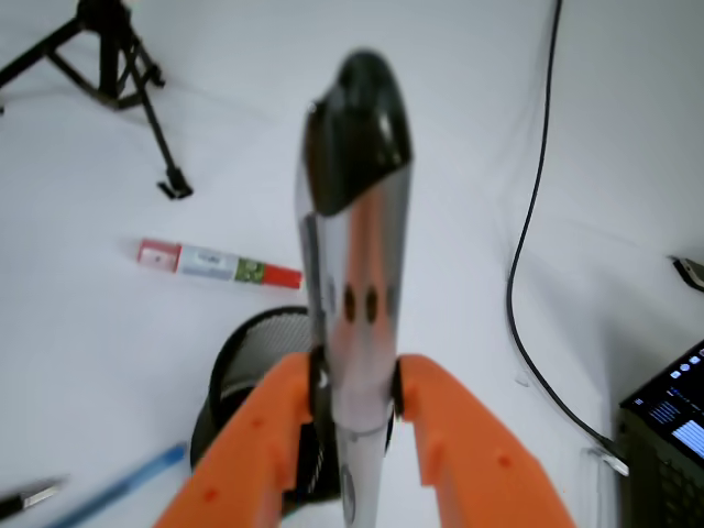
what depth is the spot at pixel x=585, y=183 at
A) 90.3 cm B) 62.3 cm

B)

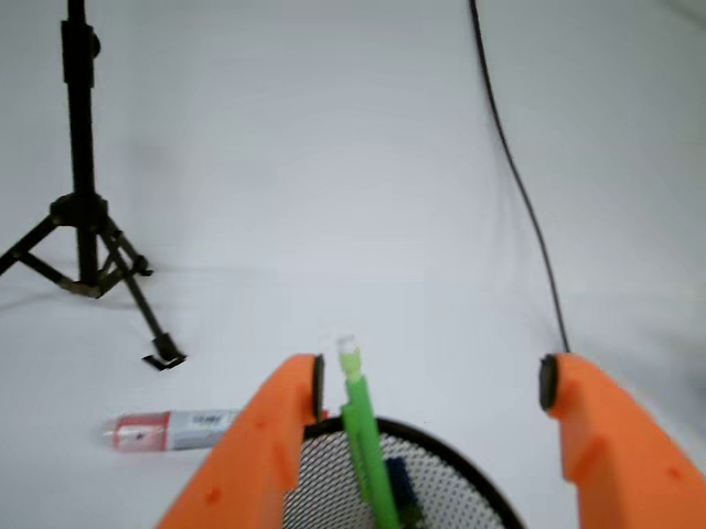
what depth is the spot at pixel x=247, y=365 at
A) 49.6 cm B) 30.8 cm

B)

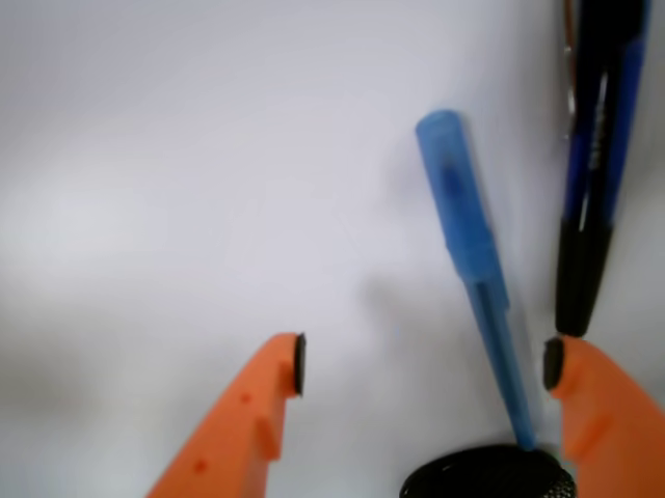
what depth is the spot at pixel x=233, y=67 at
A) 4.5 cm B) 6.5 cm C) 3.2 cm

B)

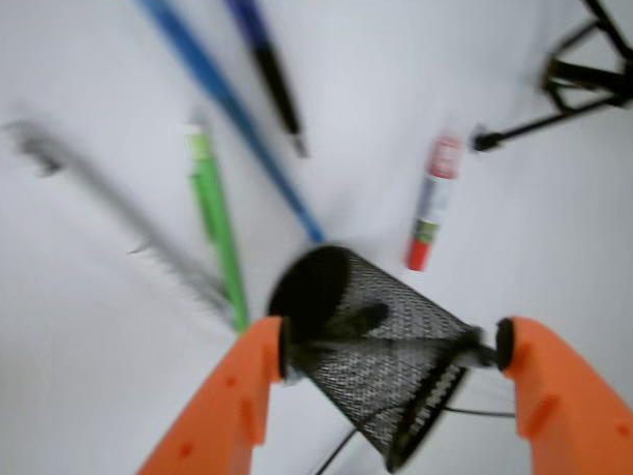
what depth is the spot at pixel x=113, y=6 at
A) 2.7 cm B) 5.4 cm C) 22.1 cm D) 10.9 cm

D)

